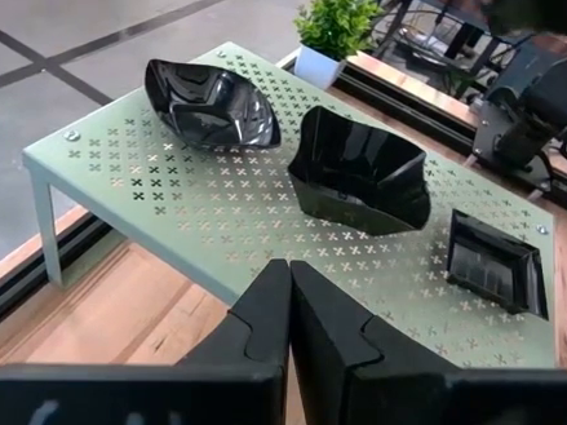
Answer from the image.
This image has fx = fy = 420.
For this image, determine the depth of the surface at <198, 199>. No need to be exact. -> Somewhere near 248mm.
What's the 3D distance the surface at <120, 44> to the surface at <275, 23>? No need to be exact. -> Estimated: 1180mm.
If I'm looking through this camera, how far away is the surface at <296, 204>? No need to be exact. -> Roughly 271mm from the viewpoint.
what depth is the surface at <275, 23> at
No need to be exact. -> Around 2944mm.
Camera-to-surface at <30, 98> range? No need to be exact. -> About 1723mm.
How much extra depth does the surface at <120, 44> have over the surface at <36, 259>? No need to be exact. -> Roughly 1883mm.
